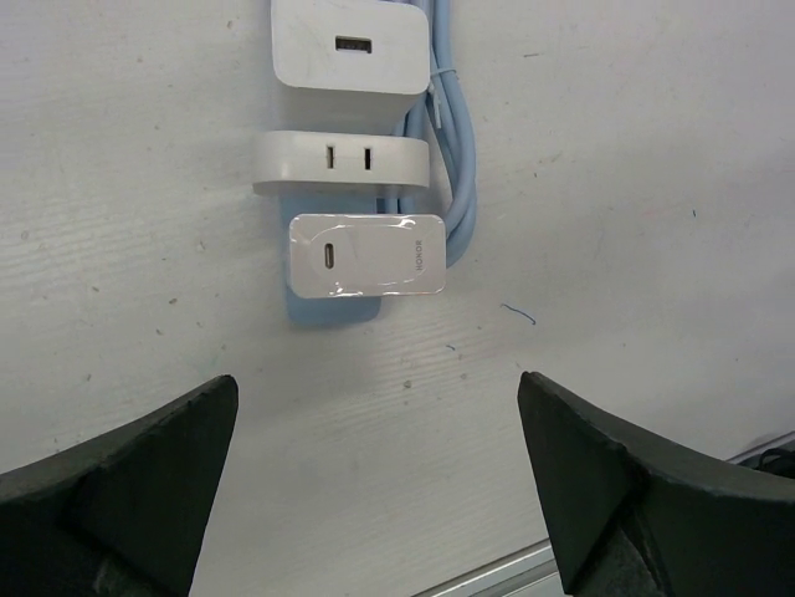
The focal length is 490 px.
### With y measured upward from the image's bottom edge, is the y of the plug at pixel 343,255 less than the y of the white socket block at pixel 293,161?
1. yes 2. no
1

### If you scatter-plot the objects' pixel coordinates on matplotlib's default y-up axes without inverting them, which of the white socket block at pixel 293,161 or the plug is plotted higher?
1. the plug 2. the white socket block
1

